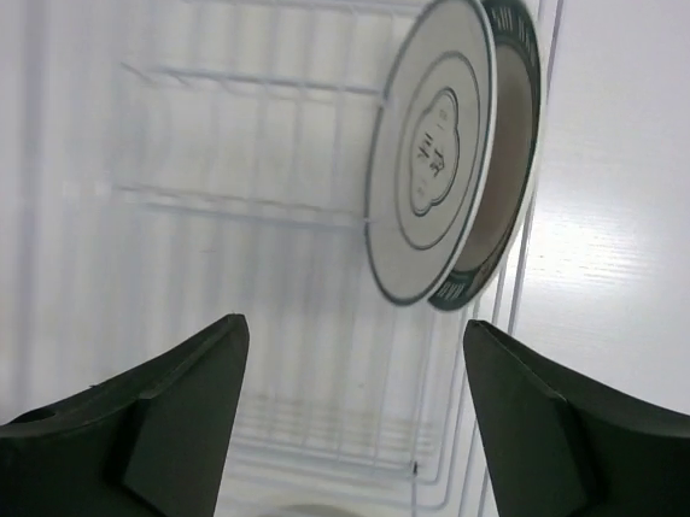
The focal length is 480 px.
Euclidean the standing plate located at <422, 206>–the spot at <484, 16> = 0.098 metres.
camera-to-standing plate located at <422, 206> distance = 0.263 metres.
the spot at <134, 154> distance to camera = 0.405 metres.
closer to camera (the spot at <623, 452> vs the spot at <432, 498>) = The spot at <623, 452>.
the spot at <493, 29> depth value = 0.238 metres.
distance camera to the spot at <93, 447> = 0.065 metres.
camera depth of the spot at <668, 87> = 0.348 metres.
